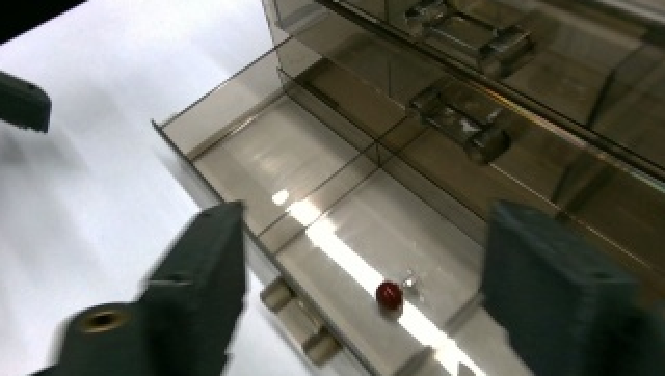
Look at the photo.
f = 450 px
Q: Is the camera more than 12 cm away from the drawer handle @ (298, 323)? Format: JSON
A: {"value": true}
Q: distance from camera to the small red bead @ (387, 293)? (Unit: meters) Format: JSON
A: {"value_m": 0.161}
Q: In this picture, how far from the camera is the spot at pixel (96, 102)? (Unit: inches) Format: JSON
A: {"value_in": 10.7}
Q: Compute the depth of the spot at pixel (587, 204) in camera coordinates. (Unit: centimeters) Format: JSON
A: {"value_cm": 12.8}
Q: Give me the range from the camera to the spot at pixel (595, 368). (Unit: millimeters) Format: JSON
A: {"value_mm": 65}
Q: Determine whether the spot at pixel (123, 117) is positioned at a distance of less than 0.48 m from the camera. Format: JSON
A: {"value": true}
